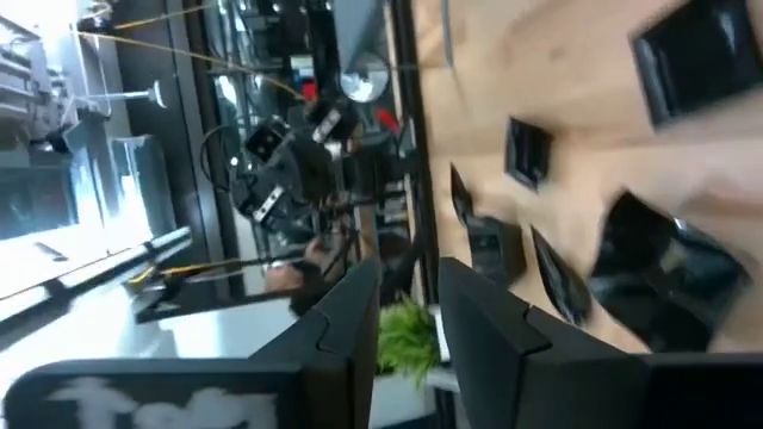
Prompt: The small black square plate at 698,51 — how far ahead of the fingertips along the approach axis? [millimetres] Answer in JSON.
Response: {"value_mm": 127}

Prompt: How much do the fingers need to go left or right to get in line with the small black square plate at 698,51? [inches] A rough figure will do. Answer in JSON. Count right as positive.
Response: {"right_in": 6}

